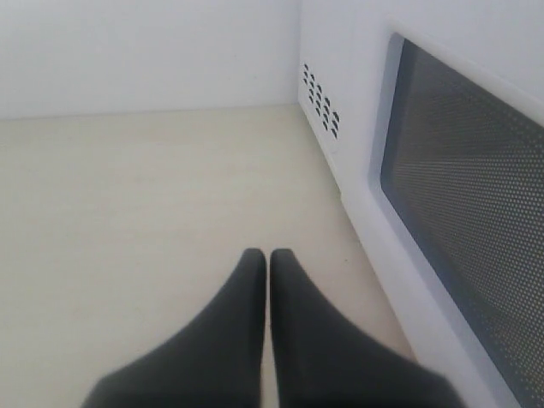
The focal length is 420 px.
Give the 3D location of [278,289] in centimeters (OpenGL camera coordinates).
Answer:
(0.1, -1.8, -9.2)

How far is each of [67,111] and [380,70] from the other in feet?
1.64

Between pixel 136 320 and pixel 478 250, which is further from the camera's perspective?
pixel 136 320

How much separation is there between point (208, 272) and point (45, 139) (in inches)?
14.31

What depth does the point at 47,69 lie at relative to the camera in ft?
1.93

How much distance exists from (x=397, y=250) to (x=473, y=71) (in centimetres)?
14.9

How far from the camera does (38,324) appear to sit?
33.4cm

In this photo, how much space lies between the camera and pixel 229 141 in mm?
576

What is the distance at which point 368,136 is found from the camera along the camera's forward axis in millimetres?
358

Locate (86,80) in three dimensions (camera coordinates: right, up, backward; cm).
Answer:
(-26.6, 17.8, -60.4)

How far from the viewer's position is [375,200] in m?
0.36

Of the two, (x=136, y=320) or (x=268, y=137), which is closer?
(x=136, y=320)

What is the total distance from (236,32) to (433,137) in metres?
0.41

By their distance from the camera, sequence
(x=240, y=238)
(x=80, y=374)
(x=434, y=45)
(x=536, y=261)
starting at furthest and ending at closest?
(x=240, y=238) → (x=80, y=374) → (x=434, y=45) → (x=536, y=261)

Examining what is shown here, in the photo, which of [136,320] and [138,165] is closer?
[136,320]

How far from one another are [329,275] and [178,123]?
362mm

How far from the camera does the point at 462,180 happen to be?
234 millimetres

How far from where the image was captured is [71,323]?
33.5 centimetres

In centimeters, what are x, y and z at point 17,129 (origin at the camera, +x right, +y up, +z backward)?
(-36.8, 10.7, -61.1)

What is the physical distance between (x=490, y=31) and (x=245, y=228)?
287mm

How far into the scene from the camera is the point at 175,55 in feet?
1.96

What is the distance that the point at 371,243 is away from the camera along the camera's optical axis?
0.37 meters

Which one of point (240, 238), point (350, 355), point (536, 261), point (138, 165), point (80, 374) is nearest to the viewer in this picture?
point (350, 355)
